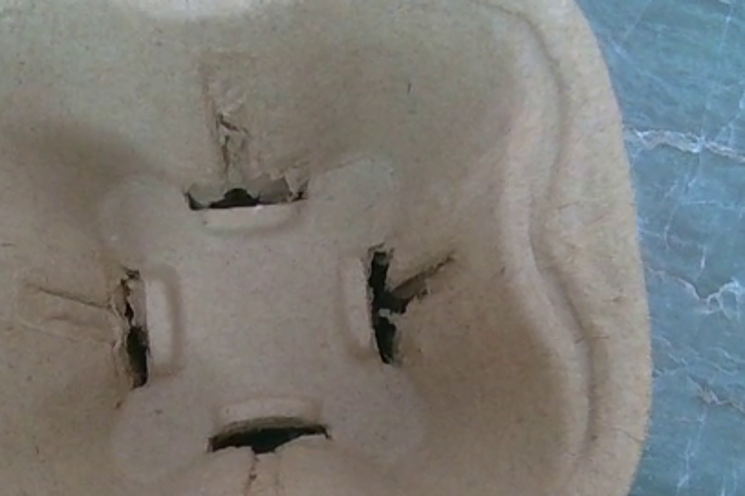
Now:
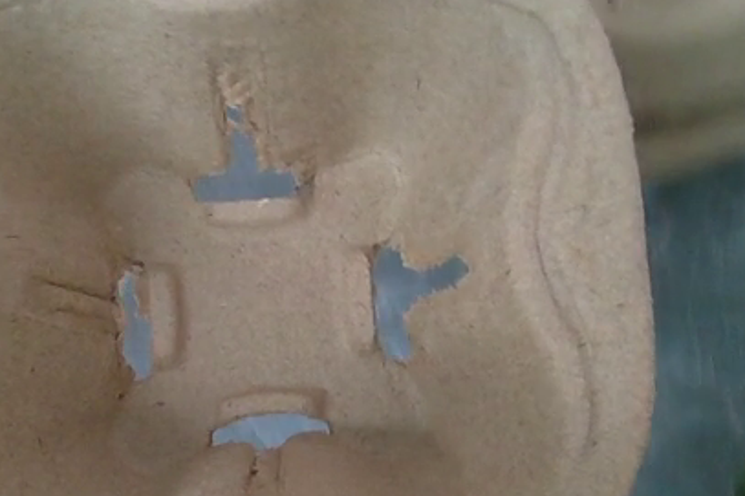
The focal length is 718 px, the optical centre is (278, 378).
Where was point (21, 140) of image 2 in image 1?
moved
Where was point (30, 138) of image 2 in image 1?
moved
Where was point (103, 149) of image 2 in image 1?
moved
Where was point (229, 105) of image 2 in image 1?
moved
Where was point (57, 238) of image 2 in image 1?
moved
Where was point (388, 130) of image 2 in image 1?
moved
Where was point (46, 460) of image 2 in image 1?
moved
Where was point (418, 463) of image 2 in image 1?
moved
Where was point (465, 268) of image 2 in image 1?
moved
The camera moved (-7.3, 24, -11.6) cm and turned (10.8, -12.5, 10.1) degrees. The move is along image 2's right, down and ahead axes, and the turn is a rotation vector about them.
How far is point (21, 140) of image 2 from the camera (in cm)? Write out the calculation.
In image 1: it moved, so can't triangulate
Estimated depth ≈ 11.0 cm
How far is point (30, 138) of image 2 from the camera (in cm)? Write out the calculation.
In image 1: it moved, so can't triangulate
Estimated depth ≈ 11.1 cm
